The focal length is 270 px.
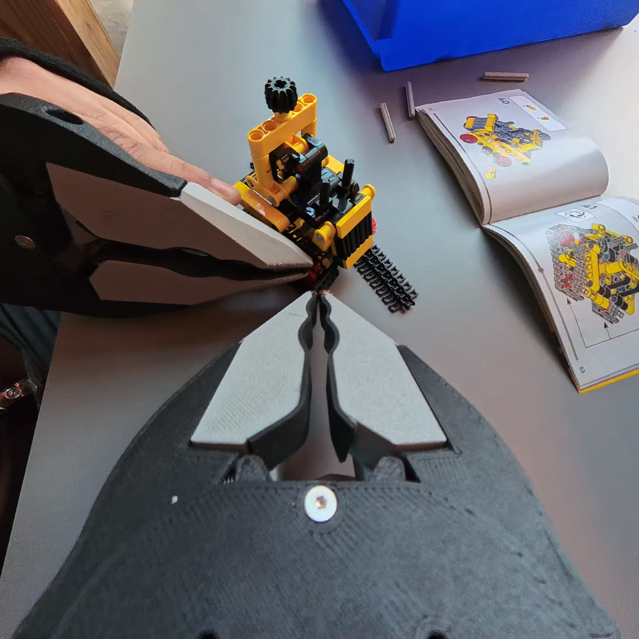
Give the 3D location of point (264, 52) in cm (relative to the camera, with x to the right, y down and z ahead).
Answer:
(-5.0, -24.2, 24.3)

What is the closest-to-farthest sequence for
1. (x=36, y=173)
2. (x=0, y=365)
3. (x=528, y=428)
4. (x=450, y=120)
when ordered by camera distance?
(x=36, y=173) < (x=528, y=428) < (x=450, y=120) < (x=0, y=365)

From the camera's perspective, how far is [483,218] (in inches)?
7.29

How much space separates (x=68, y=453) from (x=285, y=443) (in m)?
0.142

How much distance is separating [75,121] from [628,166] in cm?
35.2

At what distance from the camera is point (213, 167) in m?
0.200

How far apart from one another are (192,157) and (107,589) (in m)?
0.238

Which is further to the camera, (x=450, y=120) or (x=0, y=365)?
(x=0, y=365)

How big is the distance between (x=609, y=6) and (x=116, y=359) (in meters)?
0.494

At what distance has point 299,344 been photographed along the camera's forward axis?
0.312ft

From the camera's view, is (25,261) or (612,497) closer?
(25,261)

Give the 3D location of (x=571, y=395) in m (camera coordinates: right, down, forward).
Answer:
(0.145, 0.044, 0.154)

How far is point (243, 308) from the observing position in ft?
0.543

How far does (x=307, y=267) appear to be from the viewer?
14.1cm

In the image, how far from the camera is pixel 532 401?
153 mm

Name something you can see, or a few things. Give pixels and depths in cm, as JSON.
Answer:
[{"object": "black track strip", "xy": [387, 276], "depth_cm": 17.4}, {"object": "blue bin", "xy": [484, 27], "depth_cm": 22.7}, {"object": "grey table", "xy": [509, 373], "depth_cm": 15.7}, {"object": "open instruction booklet", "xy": [535, 214], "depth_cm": 19.1}]

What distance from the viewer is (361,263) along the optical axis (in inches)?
6.96

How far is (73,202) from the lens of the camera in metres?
0.099
